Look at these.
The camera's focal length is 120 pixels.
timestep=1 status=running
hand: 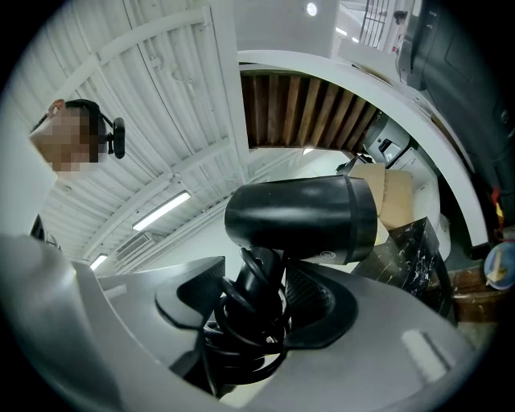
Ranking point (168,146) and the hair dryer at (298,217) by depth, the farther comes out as point (168,146).
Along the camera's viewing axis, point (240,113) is one hundred forty-two centimetres out.
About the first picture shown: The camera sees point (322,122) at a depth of one hundred sixty-four centimetres.
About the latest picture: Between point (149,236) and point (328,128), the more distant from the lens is point (149,236).
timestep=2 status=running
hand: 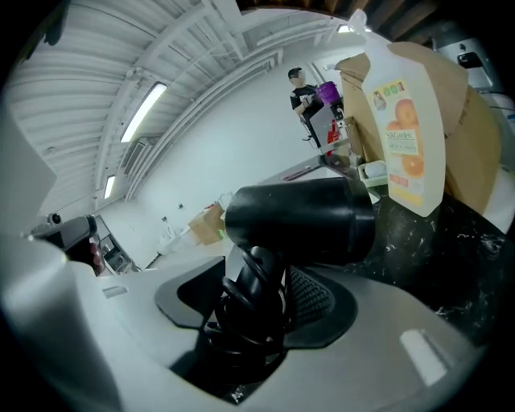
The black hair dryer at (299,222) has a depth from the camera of eight centimetres.
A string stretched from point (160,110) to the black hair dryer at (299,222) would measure three hundred one centimetres.
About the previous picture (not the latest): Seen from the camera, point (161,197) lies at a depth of one hundred ninety centimetres.
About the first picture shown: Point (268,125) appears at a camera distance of one hundred eighty-three centimetres.
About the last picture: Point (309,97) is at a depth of one hundred eleven centimetres.
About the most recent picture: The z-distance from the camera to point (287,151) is two hundred twenty-eight centimetres.
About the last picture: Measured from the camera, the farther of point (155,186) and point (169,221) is point (169,221).
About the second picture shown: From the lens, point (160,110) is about one hundred sixty-three centimetres away.
